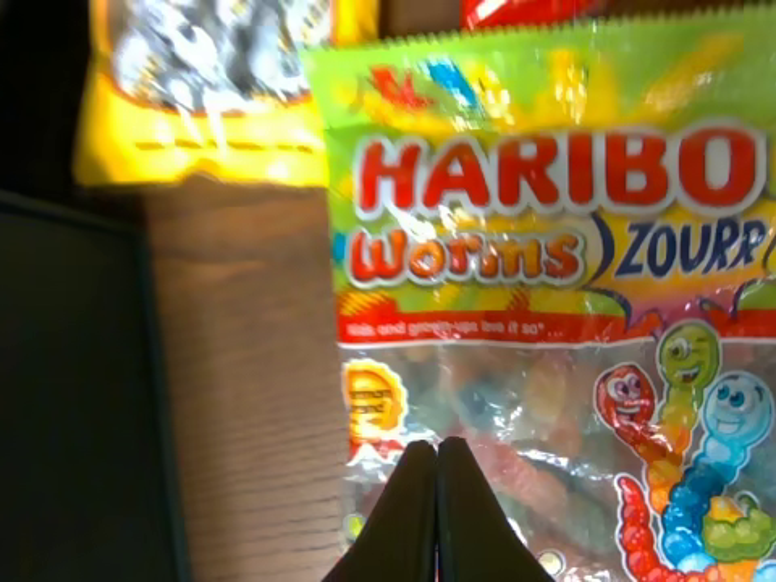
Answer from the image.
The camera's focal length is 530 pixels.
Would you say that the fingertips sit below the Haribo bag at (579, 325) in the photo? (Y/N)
Y
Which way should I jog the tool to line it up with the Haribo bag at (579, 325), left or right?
right
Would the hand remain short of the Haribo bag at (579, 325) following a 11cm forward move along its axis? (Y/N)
N
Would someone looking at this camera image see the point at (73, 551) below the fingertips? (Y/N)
Y
